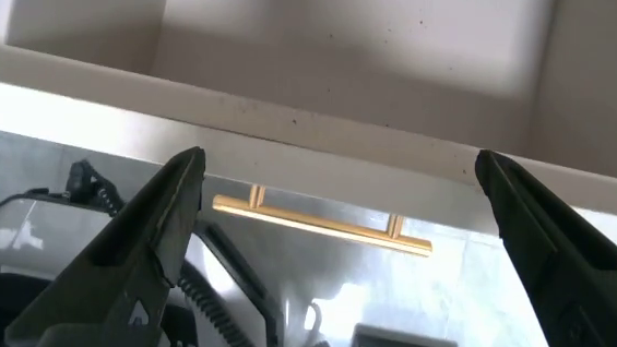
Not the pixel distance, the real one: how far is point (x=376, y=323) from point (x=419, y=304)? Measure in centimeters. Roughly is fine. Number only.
9
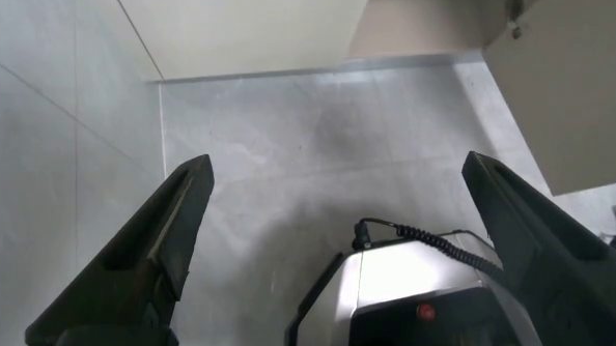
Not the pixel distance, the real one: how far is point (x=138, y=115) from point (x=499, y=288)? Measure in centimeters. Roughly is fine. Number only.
74
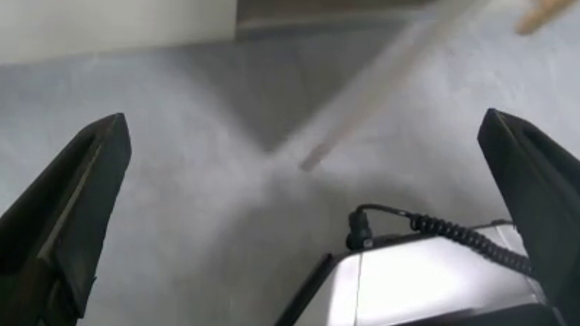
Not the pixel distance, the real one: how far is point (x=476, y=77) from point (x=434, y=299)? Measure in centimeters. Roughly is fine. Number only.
51
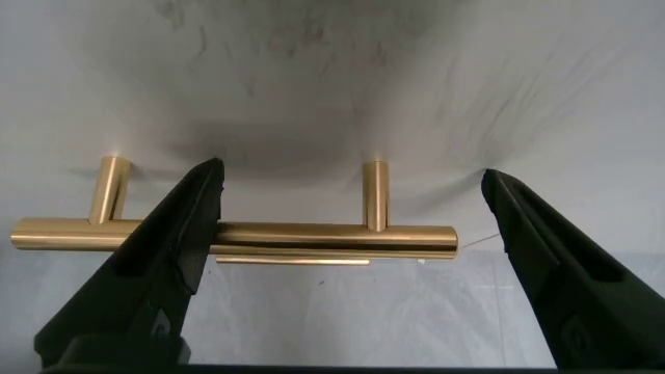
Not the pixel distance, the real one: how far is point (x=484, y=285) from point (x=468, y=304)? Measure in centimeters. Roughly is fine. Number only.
4
